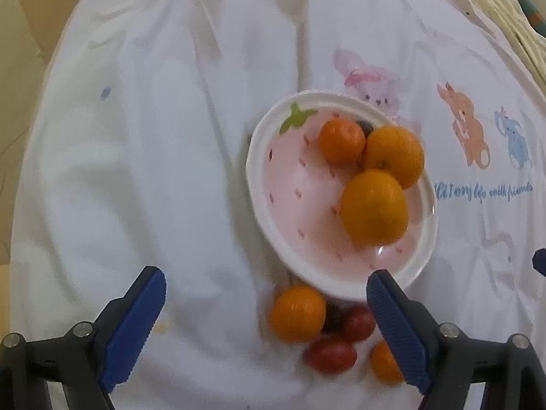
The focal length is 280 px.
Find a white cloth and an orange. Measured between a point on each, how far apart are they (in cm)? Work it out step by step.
White cloth: pixel (221, 9), depth ~ 27.3 cm
Orange: pixel (374, 212), depth ~ 19.8 cm
Offset in the image plane ~ 26.2 cm
Depth offset = 27.3 - 19.8 = 7.5 cm
Distance = sqrt(offset in the image plane**2 + depth offset**2) = sqrt(26.2**2 + 7.5**2) = 27.3 cm
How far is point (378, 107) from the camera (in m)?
0.29
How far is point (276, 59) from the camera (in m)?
0.27
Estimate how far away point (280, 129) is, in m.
0.24
